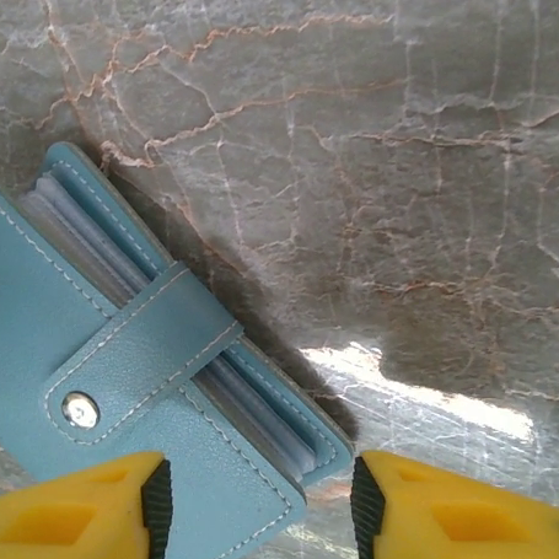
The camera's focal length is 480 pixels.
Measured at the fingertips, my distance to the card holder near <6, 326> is 7 centimeters.
